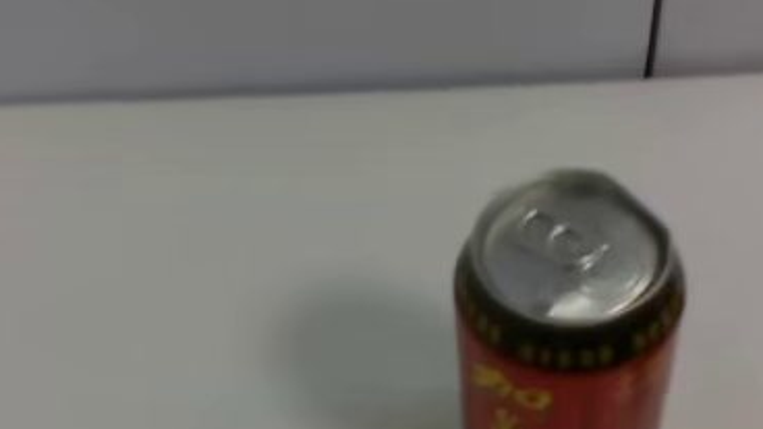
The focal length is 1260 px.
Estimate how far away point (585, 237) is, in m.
0.340
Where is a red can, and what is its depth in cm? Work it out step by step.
Location: (569, 272)
Edge pixels: (461, 347), (672, 347)
Size in the image = 672 - 461 = 211 px
Actual size ≈ 5.8 cm
Depth = focal length · actual size / size in the image = 1260 · 5.8 / 211 = 34.6 cm
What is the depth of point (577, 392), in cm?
34.2
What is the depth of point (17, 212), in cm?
53.2
